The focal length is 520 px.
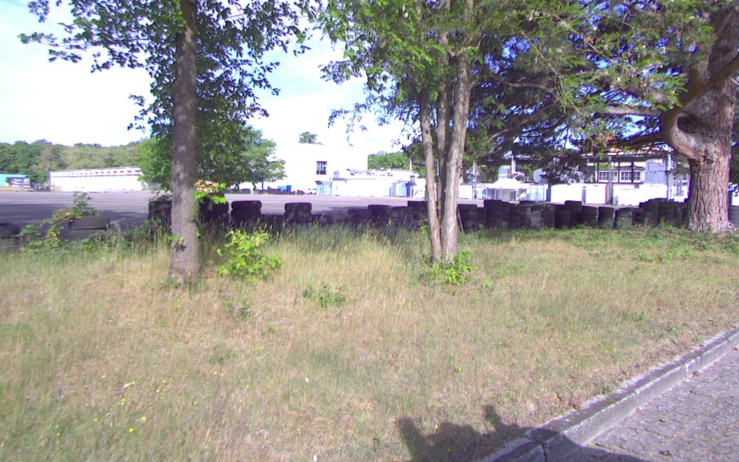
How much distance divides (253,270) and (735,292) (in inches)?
251

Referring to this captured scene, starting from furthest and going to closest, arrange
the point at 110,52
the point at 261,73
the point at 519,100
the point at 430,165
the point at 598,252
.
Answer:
the point at 519,100
the point at 598,252
the point at 430,165
the point at 261,73
the point at 110,52

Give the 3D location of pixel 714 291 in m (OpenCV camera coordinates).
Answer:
(4.45, 0.74, 7.09)

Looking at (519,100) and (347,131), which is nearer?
(347,131)

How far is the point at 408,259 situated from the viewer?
7949 mm

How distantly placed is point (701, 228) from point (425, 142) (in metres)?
11.4

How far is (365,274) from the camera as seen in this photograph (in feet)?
22.9

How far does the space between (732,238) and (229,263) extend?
44.0 feet

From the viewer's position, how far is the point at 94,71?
5.50 meters

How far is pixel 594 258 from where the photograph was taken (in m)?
8.87

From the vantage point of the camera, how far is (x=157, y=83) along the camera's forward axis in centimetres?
582

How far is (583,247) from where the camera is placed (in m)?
11.2

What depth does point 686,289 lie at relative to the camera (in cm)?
693

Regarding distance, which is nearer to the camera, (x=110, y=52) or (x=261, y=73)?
(x=110, y=52)

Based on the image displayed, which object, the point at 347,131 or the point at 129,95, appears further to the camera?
the point at 347,131

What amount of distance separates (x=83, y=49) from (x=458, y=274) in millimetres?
5153

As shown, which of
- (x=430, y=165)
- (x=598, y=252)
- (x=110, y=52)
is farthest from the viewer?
(x=598, y=252)

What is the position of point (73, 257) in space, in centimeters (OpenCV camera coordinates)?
(-442, 38, 765)

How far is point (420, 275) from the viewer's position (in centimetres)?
726

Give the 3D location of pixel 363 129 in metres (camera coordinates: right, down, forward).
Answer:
(-0.10, -1.59, 8.43)

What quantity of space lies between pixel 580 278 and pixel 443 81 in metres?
3.14

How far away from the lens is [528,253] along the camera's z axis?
30.0 ft

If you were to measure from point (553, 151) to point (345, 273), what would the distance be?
15979 millimetres
